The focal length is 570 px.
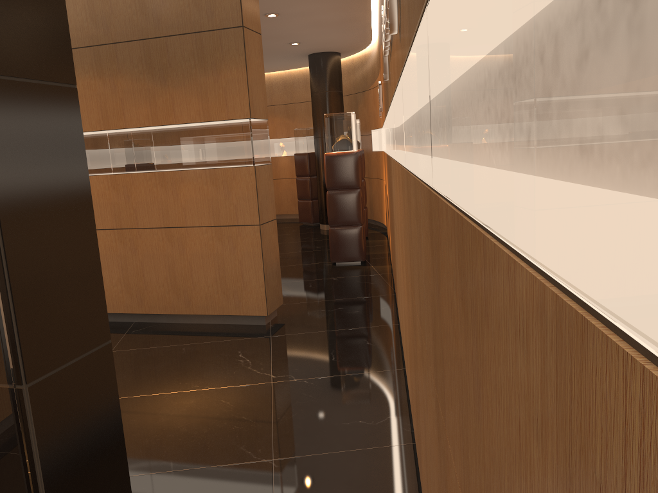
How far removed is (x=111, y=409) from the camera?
202cm

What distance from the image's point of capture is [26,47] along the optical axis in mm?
1674

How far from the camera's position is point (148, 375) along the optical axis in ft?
13.7

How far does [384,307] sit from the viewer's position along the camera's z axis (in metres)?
5.53

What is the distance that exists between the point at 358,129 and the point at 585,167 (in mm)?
9269

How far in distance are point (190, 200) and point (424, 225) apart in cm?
390

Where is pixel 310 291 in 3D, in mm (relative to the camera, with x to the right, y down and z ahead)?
(-205, 499, 6368)

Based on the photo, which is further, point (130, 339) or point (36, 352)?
point (130, 339)

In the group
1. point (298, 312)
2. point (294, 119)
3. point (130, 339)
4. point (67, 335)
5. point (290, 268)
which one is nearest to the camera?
point (67, 335)

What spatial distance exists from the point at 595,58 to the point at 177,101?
5.04 meters

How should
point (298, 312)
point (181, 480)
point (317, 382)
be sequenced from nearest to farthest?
1. point (181, 480)
2. point (317, 382)
3. point (298, 312)

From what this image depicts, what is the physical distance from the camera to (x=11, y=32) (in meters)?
1.62

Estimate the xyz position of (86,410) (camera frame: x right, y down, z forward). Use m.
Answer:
(-0.81, 0.55, 1.90)

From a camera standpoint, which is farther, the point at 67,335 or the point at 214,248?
the point at 214,248

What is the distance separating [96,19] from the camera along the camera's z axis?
5.06 metres

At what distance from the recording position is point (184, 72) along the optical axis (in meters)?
4.93

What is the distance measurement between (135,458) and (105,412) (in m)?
1.20

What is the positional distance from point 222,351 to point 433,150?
12.0 feet

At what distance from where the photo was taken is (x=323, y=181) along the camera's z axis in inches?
430

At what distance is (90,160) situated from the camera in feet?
17.5

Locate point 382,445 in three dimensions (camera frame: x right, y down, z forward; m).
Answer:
(0.28, 1.05, 2.99)

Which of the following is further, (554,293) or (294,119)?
(294,119)

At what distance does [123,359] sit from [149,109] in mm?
2188
